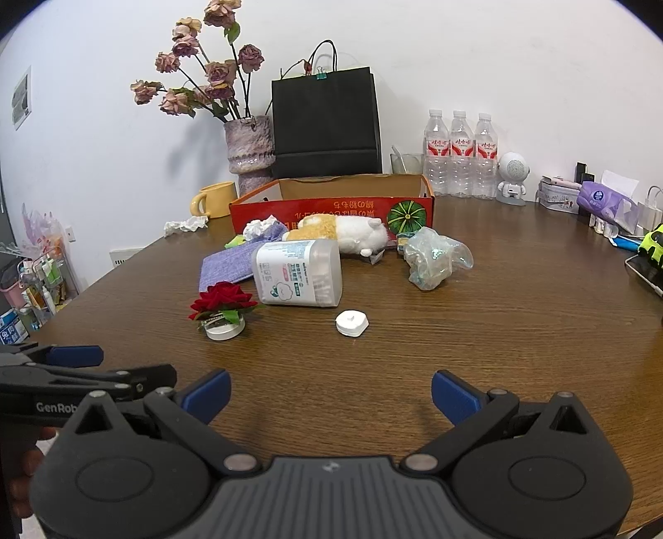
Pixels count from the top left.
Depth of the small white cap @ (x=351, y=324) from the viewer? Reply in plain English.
I'd estimate 27.8 centimetres.
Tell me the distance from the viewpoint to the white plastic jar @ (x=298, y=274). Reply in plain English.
About 29.7 centimetres.
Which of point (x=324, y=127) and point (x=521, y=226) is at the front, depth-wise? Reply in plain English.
Point (x=521, y=226), it seems.
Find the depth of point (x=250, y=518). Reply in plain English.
Estimated at 4.0 centimetres.
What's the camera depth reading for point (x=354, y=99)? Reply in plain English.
I'd estimate 59.1 centimetres.
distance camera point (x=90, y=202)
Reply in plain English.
107.8 centimetres or so.
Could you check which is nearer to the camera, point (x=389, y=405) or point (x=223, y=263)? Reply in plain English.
Point (x=389, y=405).
